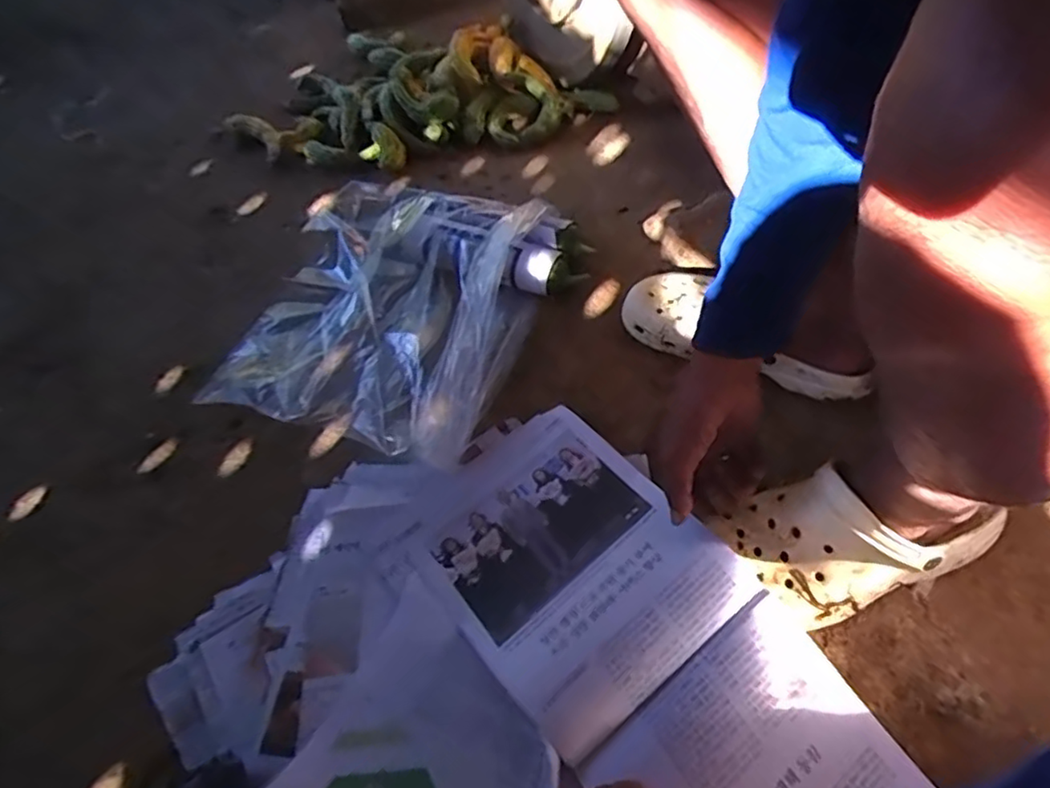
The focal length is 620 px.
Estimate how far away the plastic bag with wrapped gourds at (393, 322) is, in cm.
68.9
